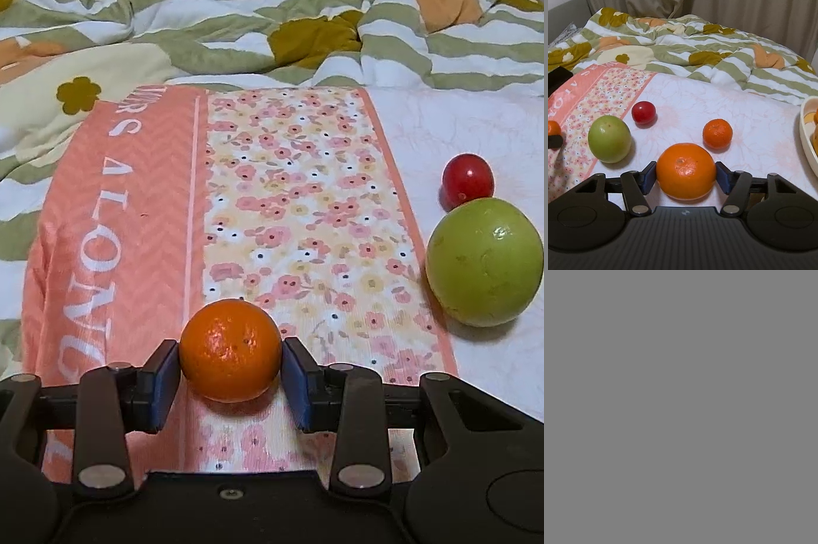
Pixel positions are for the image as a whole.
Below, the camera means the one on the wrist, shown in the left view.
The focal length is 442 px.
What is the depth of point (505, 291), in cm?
14.9
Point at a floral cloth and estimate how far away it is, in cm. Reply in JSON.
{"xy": [310, 218], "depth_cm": 22.0}
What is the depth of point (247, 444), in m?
0.16
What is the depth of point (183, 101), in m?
0.28
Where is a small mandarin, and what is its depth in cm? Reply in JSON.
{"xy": [231, 350], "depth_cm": 13.8}
